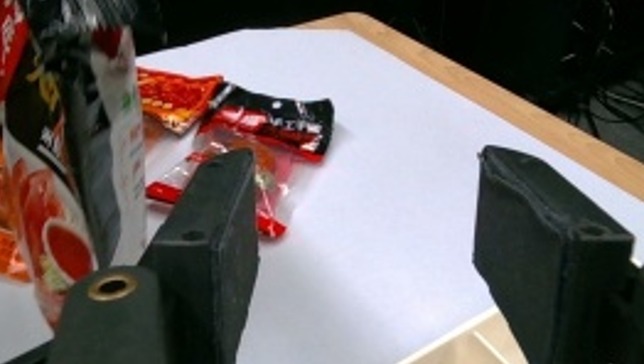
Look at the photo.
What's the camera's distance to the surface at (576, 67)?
~1.708 m
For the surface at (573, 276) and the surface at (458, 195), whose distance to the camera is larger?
The surface at (458, 195)
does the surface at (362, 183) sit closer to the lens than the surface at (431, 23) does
Yes
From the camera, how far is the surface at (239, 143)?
~0.428 m
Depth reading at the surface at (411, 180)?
~0.421 m
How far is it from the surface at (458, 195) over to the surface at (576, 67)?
~1.535 m
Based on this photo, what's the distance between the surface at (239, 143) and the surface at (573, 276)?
~0.371 m
